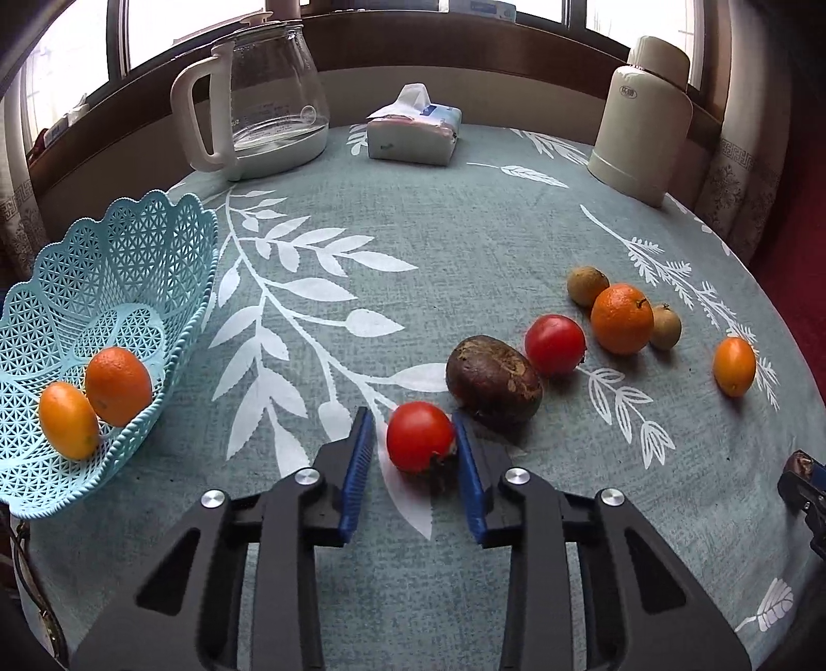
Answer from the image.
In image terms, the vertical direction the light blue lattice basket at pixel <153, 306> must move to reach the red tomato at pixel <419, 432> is down.
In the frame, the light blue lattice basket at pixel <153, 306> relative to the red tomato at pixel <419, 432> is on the left.
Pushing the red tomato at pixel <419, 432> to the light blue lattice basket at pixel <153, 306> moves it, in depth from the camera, farther
